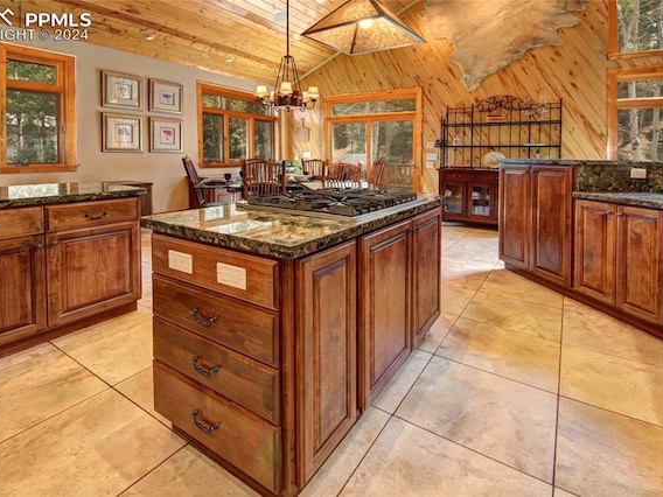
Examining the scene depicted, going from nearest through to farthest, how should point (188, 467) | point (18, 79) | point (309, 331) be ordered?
point (309, 331) → point (188, 467) → point (18, 79)

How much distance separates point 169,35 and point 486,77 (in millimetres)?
5004

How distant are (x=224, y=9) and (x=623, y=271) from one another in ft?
18.4

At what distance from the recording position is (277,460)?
1220 mm

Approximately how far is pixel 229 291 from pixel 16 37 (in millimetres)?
5515

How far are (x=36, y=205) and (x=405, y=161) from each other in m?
6.59

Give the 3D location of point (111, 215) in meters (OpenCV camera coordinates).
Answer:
(-1.38, -0.21, 2.51)

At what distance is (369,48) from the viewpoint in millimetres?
2795

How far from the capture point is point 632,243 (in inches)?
104

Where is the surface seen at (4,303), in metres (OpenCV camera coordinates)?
(-1.72, 0.29, 2.08)

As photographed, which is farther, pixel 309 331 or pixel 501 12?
pixel 501 12

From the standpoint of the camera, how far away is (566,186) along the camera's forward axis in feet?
10.4

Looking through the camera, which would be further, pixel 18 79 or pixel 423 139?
pixel 423 139

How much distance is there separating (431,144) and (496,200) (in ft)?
5.77

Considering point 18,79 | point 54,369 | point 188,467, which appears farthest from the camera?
point 18,79

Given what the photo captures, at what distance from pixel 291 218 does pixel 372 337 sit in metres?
0.58

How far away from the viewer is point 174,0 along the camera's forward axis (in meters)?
5.06

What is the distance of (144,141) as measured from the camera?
6183mm

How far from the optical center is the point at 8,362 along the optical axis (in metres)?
2.12

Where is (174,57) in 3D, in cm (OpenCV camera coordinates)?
(-251, -304, 640)

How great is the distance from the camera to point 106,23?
202 inches

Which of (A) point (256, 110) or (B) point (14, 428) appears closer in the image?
(B) point (14, 428)

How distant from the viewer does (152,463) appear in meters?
1.44
